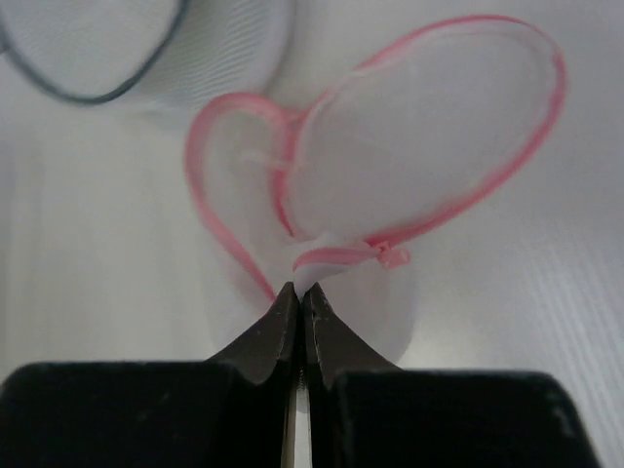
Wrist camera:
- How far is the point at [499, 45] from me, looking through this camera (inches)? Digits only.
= 9.1
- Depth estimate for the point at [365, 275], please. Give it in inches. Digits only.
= 10.0
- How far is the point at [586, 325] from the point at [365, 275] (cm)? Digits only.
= 12.9
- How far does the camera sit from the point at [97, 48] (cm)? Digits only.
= 23.3
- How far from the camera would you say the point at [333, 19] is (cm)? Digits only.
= 28.2
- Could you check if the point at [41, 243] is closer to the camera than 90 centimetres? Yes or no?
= Yes.
